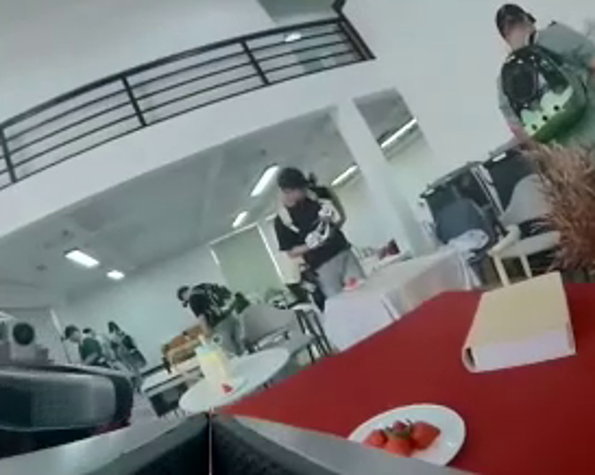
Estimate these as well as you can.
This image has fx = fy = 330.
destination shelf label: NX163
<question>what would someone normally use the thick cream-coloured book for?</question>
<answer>it's normally used for reading.</answer>
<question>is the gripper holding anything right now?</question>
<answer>no, it doesn't look like it's holding anything.</answer>
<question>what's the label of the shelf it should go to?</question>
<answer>shelf NX163</answer>
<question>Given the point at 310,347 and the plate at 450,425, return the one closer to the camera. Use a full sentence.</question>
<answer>Weighing the point at 310,347 against the plate at 450,425 for camera distance, the nearer is the plate at 450,425.</answer>
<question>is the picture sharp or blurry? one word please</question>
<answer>blurry</answer>
